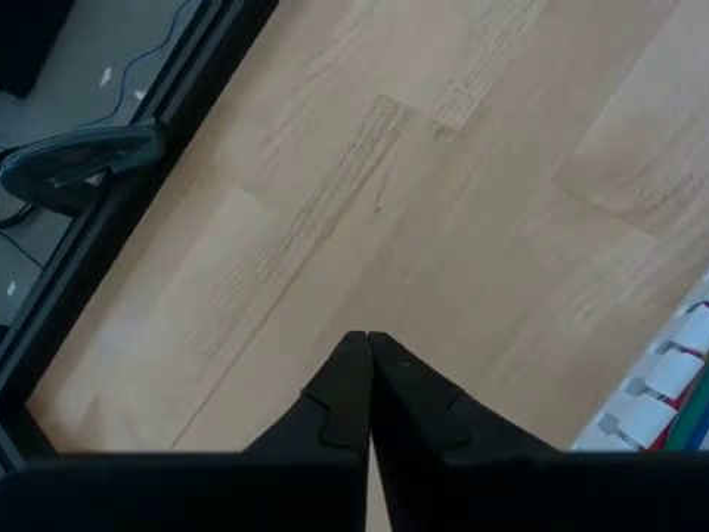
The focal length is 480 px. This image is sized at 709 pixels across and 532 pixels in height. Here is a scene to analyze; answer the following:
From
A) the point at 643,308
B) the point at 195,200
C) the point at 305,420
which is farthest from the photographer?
the point at 195,200

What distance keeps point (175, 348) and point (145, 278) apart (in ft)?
0.14

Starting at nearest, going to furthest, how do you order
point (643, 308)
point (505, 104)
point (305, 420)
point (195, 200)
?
1. point (305, 420)
2. point (643, 308)
3. point (505, 104)
4. point (195, 200)

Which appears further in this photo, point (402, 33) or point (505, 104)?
point (402, 33)

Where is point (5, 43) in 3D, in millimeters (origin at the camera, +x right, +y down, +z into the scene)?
(-1018, -648, 1331)

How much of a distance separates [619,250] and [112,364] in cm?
24.2

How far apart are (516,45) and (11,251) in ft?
4.86

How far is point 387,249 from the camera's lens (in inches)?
8.12

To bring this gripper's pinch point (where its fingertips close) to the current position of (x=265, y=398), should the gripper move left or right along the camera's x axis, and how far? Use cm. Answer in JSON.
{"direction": "left", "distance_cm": 4.5}

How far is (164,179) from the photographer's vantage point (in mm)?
255

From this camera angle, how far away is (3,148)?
1399 mm

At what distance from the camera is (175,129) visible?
246 millimetres

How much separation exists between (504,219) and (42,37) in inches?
67.18

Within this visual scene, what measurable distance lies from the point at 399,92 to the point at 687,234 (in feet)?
0.41

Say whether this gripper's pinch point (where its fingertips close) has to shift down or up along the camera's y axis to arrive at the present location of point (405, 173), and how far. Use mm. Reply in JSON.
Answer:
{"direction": "up", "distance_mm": 60}

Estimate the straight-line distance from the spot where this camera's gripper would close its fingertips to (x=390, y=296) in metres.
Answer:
0.09

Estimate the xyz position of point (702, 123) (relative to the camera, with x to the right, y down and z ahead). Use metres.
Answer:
(0.120, -0.049, 0.171)

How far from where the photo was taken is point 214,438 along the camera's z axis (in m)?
0.22

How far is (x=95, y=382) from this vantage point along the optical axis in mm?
249

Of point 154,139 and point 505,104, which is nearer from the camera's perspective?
point 505,104

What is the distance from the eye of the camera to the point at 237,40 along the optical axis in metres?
0.25

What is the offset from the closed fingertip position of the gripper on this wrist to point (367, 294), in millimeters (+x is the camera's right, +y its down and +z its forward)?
(1, -8, 96)

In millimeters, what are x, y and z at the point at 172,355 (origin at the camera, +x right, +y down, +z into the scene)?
(-92, 45, 235)

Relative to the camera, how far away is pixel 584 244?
0.590 feet

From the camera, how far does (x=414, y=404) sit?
71 millimetres

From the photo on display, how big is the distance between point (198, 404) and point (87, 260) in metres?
0.10

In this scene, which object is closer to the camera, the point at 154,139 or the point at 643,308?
the point at 643,308
